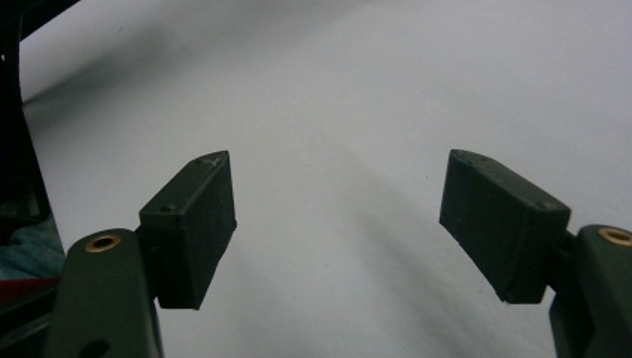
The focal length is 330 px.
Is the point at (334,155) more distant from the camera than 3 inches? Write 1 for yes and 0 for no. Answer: 1
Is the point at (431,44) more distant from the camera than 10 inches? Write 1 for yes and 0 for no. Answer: 0
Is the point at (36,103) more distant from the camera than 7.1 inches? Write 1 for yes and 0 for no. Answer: 1
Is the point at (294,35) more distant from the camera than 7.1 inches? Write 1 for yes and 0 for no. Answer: 1
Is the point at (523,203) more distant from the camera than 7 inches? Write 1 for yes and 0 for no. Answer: 0
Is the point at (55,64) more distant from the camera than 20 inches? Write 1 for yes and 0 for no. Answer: 0
